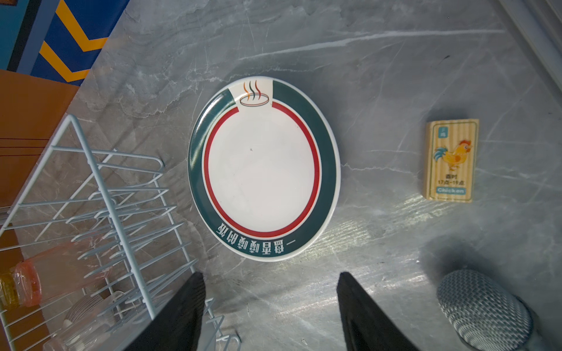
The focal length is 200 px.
From the viewpoint of the camera, is the green-banded plate at [262, 170] to the right or left of the chicken card at [451, 161]?
Left.
Hey, can you tell me whether the green-banded plate at [262, 170] is closer to the camera or farther from it than the chicken card at [451, 161]?
Farther.
